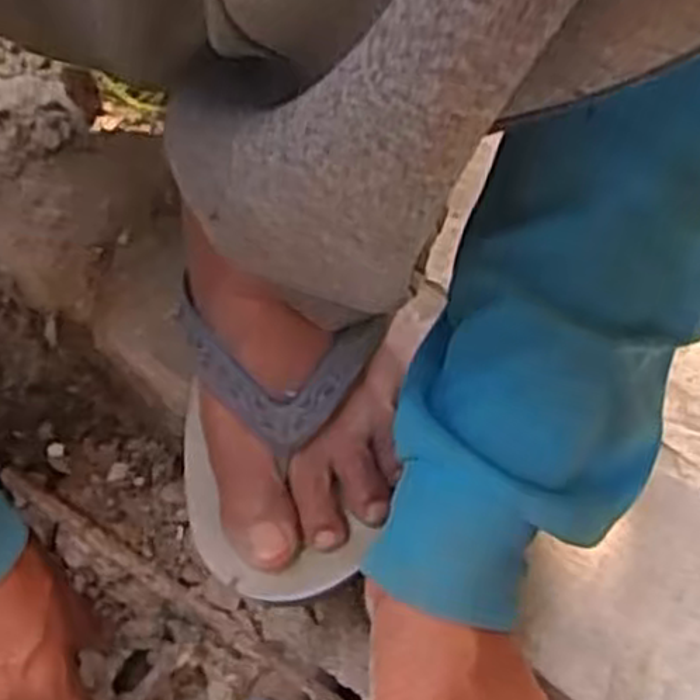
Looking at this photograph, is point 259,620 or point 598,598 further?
point 259,620

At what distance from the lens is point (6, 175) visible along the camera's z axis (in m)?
0.535

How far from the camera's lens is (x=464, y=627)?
0.343m

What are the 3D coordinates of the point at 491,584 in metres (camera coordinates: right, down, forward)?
(0.049, 0.081, 0.345)

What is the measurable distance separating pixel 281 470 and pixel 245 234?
0.131 metres

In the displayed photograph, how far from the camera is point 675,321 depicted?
34.0cm

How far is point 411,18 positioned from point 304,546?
0.264 meters

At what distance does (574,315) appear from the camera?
335 mm

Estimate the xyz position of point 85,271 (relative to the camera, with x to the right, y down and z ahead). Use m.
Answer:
(-0.131, -0.038, 0.502)

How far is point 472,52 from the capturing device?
0.170 metres

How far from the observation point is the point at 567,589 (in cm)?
41.3

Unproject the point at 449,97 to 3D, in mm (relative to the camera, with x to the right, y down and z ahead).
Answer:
(17, -43, 182)

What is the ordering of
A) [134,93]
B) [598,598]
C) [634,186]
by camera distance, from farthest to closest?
1. [134,93]
2. [598,598]
3. [634,186]

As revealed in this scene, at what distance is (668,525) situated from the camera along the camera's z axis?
43.3 centimetres

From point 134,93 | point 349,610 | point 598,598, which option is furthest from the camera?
point 134,93

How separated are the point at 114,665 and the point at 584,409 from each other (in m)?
0.286

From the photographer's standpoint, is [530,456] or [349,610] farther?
[349,610]

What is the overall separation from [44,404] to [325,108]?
36.8cm

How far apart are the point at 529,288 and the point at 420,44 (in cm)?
16.9

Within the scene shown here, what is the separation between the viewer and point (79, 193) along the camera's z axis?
0.533 metres

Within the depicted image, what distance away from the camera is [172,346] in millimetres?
466

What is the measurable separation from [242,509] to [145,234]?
6.97 inches
